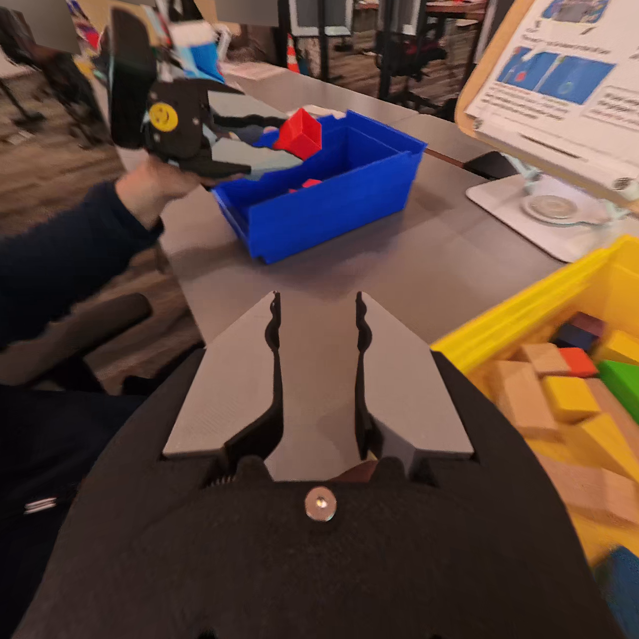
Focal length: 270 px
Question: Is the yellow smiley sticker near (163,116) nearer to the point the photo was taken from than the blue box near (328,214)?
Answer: yes

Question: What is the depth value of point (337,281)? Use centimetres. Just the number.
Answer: 37.9

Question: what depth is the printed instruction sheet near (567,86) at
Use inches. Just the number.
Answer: 12.0

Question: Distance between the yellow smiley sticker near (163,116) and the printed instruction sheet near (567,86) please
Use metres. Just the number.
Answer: 0.445

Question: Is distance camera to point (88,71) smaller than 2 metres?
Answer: yes

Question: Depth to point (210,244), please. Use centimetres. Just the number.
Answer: 45.4

